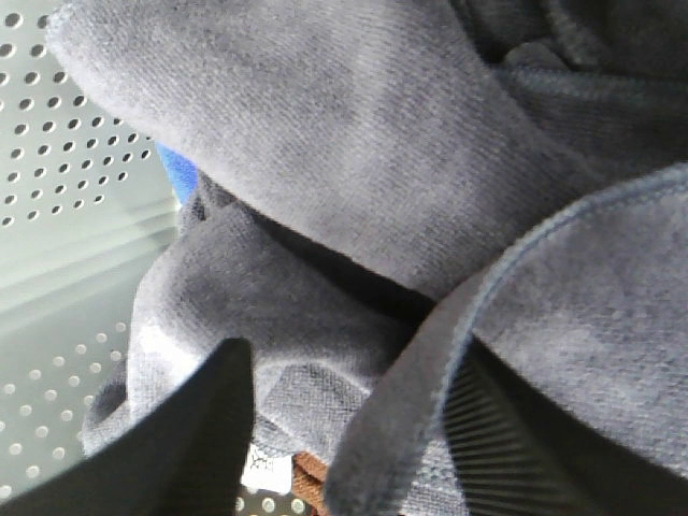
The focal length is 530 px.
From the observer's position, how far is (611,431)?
0.404 feet

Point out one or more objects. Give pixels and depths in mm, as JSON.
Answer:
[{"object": "grey perforated basket", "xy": [65, 215], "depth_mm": 240}, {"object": "slate blue-grey towel", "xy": [355, 141], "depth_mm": 130}, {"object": "small white tag", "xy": [259, 469], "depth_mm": 198}]

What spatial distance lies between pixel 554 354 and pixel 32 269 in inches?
8.65

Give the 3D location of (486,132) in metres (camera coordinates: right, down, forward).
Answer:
(0.033, -0.023, 0.121)

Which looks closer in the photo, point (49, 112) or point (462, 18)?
point (462, 18)

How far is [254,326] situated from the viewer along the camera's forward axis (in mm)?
146

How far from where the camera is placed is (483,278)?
0.102m

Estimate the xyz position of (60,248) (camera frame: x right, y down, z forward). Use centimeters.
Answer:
(-13.0, 0.7, 24.8)

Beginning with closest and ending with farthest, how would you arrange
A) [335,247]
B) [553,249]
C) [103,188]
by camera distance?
[553,249], [335,247], [103,188]

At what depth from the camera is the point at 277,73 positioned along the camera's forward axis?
0.146 metres

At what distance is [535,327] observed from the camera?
0.121 m

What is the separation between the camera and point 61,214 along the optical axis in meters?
0.237

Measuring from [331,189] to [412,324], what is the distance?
55 mm

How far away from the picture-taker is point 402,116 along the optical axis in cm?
12.5

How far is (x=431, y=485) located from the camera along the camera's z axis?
0.176m

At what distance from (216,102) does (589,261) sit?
0.101 meters

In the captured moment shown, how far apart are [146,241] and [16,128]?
0.103 meters

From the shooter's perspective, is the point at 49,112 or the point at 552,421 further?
the point at 49,112
